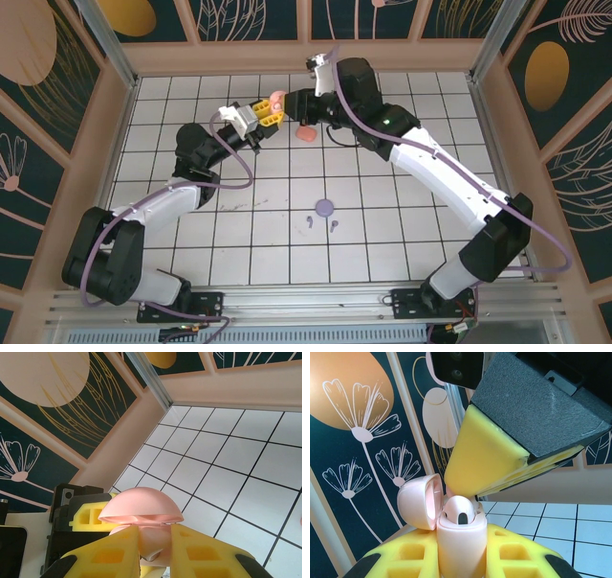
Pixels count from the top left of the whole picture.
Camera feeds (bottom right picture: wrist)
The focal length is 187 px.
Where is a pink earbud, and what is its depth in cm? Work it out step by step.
Location: (461, 514)
Edges: (447, 502), (473, 519)
Apparent size = √((473 - 447)² + (519 - 502)²) = 31 px
Real size ≈ 1.2 cm
Depth = focal length × real size / apparent size = 187 × 1.2 / 31 = 7.2 cm
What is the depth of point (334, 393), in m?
0.453
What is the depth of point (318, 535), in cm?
40.3
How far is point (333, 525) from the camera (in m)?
0.427
